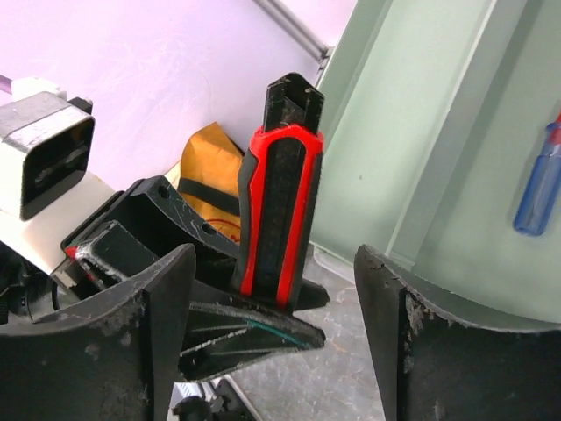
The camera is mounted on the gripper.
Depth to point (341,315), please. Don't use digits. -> fifty-four centimetres
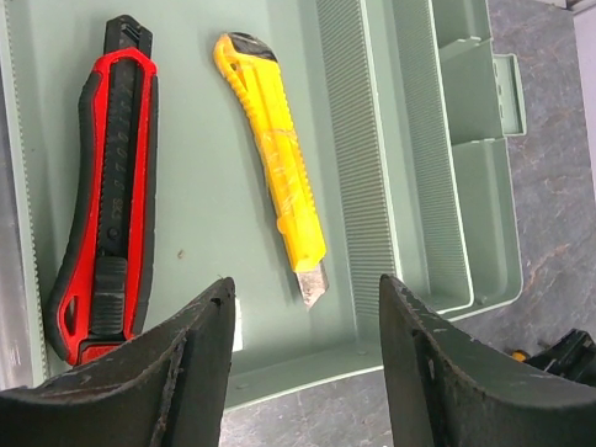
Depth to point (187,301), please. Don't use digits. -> twenty-three centimetres
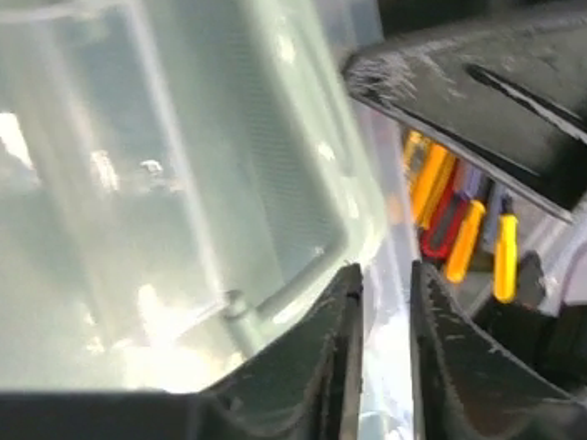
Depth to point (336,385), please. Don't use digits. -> nine centimetres
